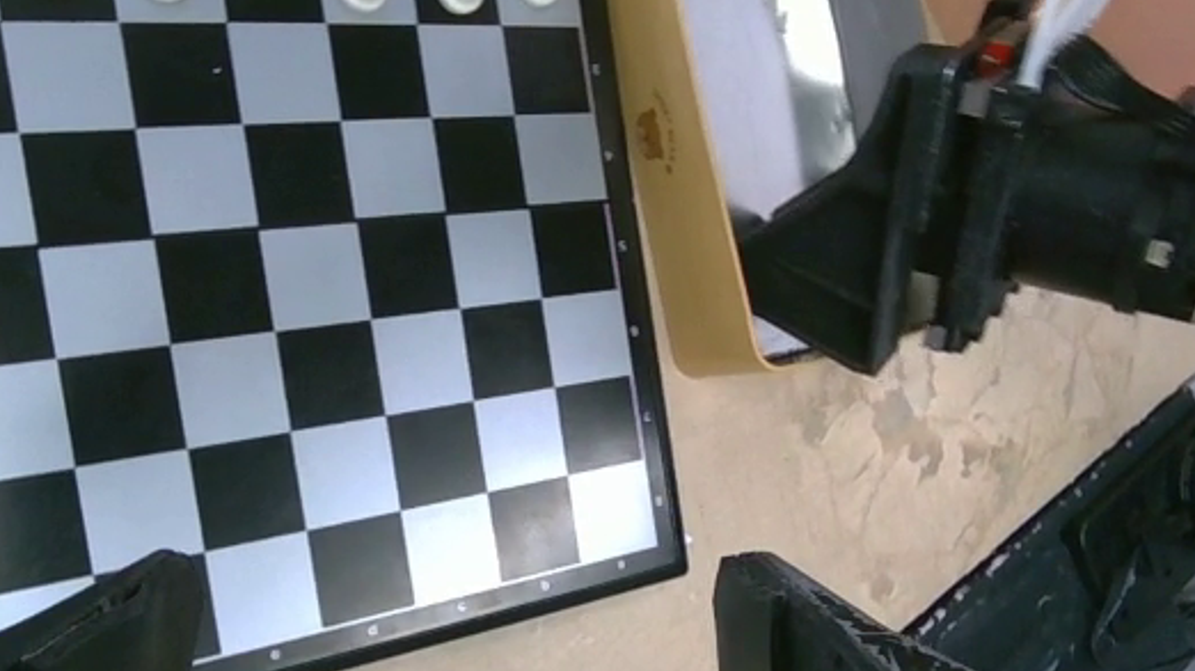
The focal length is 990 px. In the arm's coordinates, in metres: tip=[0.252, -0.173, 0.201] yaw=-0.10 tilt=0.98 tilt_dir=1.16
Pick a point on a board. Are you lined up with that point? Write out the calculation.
Board: at (172, 271)
Where the gripper would land, going straight down: (261, 529)
Error right in the picture ~ -0.029 m
Error up in the picture ~ 0.077 m
Picture right, in the arm's axes = (cos(yaw), sin(yaw)) = (cos(-0.10), sin(-0.10)) = (0.995, -0.100)
Picture up, in the arm's axes = (-sin(yaw), cos(yaw)) = (0.100, 0.995)
Move = error right * picture right + error up * picture up = -0.029 * (0.995, -0.100) + 0.077 * (0.100, 0.995) = (-0.021, 0.080) m
New position = tip + move = (0.252, -0.173) + (-0.021, 0.080) = (0.231, -0.093) m
Distance to move = sqrt((-0.021)**2 + 0.080**2) = 0.083 m
Lined up (within 0.02 m)? 0.083 >= 0.02, so no
